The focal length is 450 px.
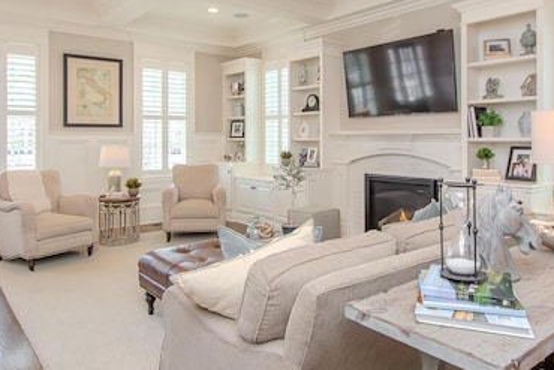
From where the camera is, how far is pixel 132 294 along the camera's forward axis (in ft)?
12.3

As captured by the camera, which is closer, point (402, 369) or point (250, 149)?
point (402, 369)

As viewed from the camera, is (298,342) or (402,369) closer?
(298,342)

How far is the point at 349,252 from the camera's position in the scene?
1791 mm

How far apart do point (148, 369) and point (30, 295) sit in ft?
5.57

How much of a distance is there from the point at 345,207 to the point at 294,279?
13.0 ft

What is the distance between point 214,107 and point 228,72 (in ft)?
1.94

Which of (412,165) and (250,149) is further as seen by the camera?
(250,149)

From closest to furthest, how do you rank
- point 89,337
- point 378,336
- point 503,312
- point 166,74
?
point 503,312
point 378,336
point 89,337
point 166,74

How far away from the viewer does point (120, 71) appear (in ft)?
20.0

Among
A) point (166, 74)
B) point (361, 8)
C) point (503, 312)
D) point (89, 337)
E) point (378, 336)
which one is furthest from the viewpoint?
point (166, 74)

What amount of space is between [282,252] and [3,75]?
5.08 metres

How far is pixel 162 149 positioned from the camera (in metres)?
6.61

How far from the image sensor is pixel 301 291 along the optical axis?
148 centimetres

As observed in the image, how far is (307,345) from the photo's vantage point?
1461 millimetres

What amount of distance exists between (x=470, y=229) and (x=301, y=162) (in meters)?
4.38

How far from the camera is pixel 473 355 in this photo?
1131mm

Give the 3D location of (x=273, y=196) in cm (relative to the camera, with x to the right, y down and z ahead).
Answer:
(-5, 14, 601)

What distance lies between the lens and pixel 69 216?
4842mm

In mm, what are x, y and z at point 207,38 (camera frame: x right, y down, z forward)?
(-1068, -2268, 6707)

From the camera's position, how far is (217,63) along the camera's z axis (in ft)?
23.2

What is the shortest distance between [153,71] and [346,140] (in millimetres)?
3039

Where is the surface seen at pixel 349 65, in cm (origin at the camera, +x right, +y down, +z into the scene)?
(86, -143, 518)
